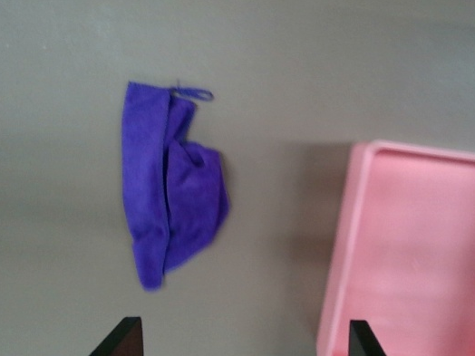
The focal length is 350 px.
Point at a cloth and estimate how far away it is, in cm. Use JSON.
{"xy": [176, 206], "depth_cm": 41.4}
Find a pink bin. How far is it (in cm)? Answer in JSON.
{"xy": [446, 255], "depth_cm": 46.1}
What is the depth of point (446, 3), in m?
0.39
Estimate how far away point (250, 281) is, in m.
0.48
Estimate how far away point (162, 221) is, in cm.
42.7
